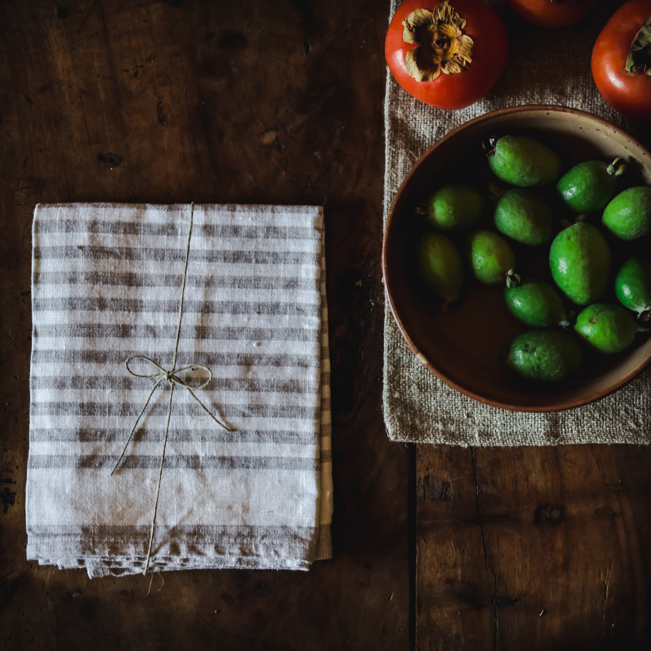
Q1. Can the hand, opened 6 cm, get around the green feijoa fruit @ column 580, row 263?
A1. Yes.

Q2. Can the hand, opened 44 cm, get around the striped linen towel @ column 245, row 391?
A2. Yes.

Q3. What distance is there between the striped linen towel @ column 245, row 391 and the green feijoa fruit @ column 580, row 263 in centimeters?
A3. 25.6

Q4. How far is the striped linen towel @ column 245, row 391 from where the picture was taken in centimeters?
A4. 55.4

